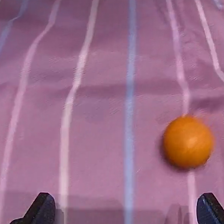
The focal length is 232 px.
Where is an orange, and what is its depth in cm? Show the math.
Position in the image: (188, 140)
Endpoints: (175, 167), (199, 118)
Size in pixels = √((199 - 175)² + (167 - 118)²) = 55 px
Actual size ≈ 3.6 cm
Depth = focal length · actual size / size in pixels = 232 · 3.6 / 55 = 15.2 cm
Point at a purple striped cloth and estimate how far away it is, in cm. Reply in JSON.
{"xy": [89, 50], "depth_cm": 19.5}
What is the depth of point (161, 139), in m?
0.165
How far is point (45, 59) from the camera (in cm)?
18.6
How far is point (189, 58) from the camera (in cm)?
20.3
